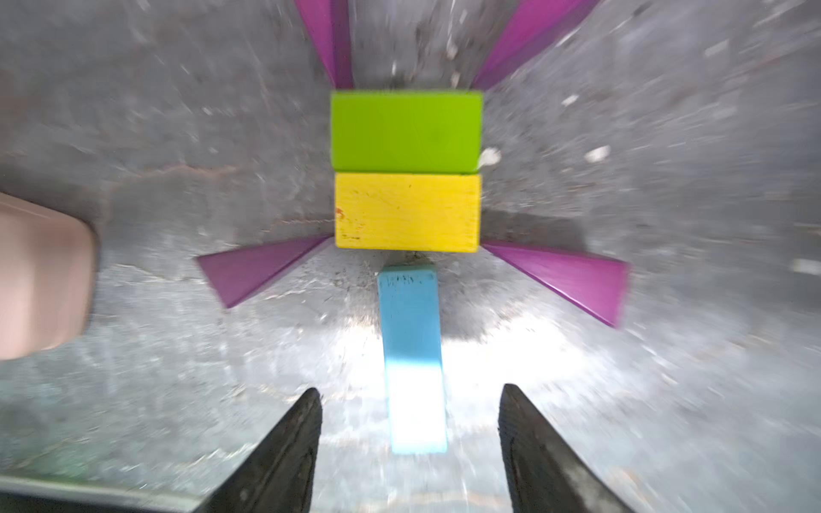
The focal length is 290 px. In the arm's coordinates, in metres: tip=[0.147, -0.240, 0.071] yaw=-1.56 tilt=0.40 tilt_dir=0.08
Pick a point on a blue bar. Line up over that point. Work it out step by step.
Blue bar: at (413, 355)
Where the gripper would land: (412, 349)
Offset right in the image ≈ 0.001 m
Offset up in the image ≈ -0.003 m
Image right, in the arm's axes = (cos(yaw), sin(yaw)) = (cos(-1.56), sin(-1.56)) = (0.011, -1.000)
Image up, in the arm's axes = (-sin(yaw), cos(yaw)) = (1.000, 0.011)
Move = offset right × image right + offset up × image up = 0.001 × (0.011, -1.000) + (-0.003) × (1.000, 0.011) = (-0.003, -0.001) m
Goal = tip + move = (0.147, -0.240) + (-0.003, -0.001) = (0.144, -0.241) m
Length of the move = √((-0.003)² + (-0.001)²) = 0.003 m
Lined up to begin with (within 0.02 m)? 0.003 < 0.02, so yes
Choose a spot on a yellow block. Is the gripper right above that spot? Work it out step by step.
Yellow block: at (406, 210)
Where the gripper would land: (412, 349)
Offset right in the image ≈ -0.001 m
Offset up in the image ≈ 0.062 m
Image right, in the arm's axes = (cos(yaw), sin(yaw)) = (cos(-1.56), sin(-1.56)) = (0.011, -1.000)
Image up, in the arm's axes = (-sin(yaw), cos(yaw)) = (1.000, 0.011)
Move = offset right × image right + offset up × image up = -0.001 × (0.011, -1.000) + 0.062 × (1.000, 0.011) = (0.062, 0.002) m
Goal = tip + move = (0.147, -0.240) + (0.062, 0.002) = (0.209, -0.238) m
Length of the move = √(0.062² + 0.002²) = 0.062 m
Lined up (within 0.02 m)? 0.062 ≥ 0.02, so no
